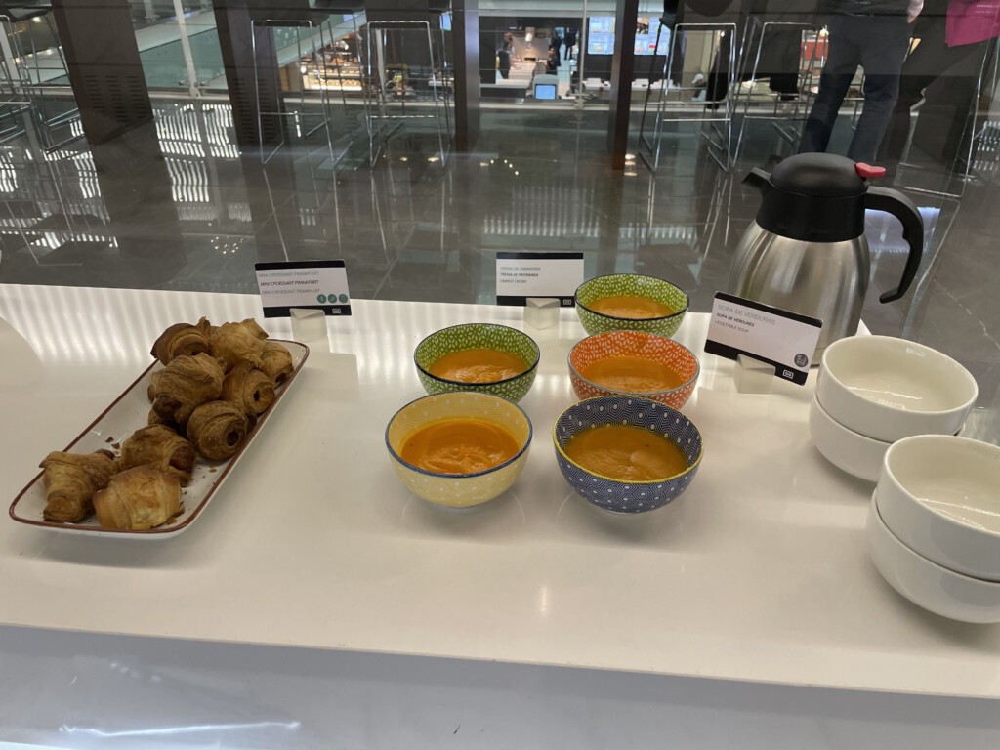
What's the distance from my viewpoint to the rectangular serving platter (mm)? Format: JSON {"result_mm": 833}
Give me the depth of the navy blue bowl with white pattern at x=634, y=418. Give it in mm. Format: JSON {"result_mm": 797}
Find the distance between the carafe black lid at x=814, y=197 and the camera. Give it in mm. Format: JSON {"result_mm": 873}
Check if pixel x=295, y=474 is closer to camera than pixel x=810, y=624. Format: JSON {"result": false}
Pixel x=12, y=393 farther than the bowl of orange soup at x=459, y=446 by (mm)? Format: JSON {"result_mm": 137}
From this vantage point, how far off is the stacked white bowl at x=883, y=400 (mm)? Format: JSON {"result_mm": 819}
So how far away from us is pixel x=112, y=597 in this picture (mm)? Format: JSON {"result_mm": 697}
